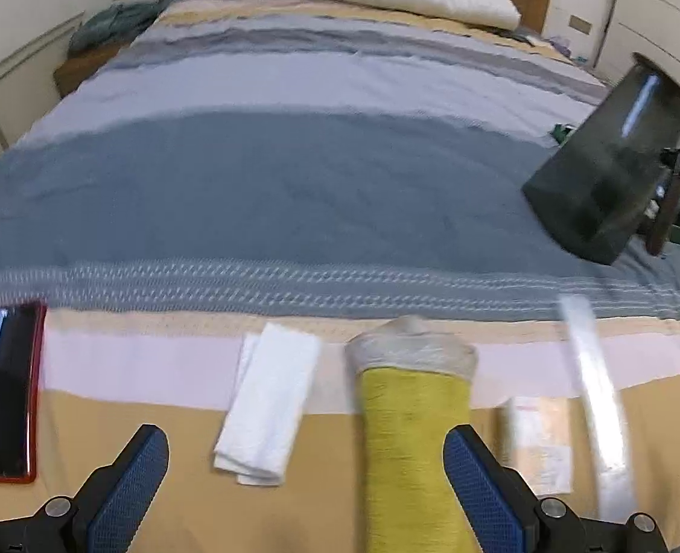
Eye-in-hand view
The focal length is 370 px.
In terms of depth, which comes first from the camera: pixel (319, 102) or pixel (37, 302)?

pixel (37, 302)

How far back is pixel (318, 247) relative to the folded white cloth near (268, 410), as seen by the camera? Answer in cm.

approx. 8.6 cm

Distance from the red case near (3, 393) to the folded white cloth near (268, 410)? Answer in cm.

approx. 21.1 cm

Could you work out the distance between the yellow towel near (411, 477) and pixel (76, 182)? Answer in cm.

approx. 43.4 cm

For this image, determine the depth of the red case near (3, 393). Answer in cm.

approx. 18.5 cm

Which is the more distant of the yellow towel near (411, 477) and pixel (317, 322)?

pixel (317, 322)

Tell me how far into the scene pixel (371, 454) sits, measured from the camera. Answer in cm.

approx. 19.5 cm

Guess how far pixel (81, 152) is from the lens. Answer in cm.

approx. 37.9 cm

